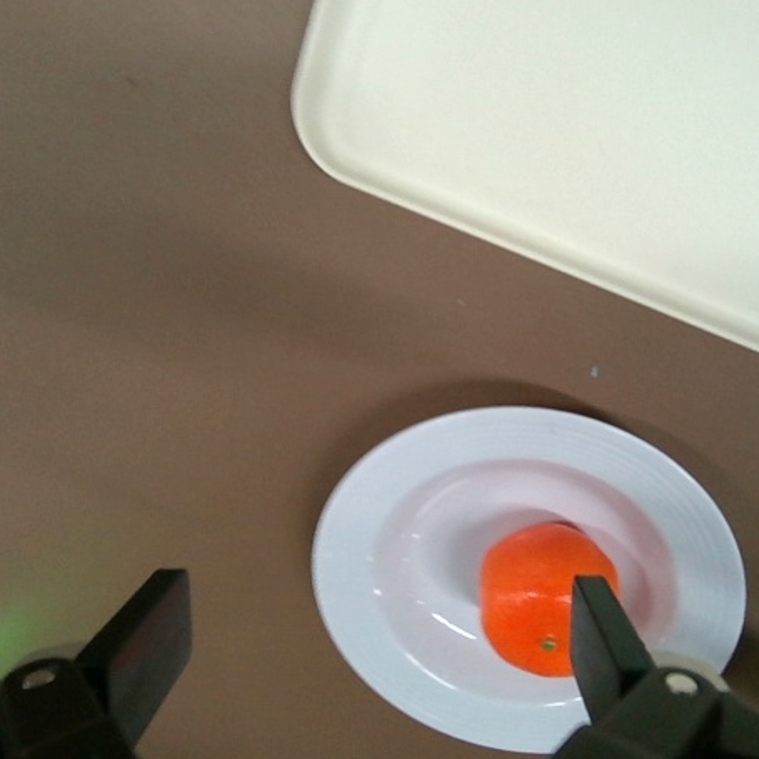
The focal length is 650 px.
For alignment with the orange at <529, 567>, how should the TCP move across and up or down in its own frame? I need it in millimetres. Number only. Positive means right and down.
[62, 50]
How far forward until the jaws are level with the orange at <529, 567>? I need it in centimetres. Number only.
14.7
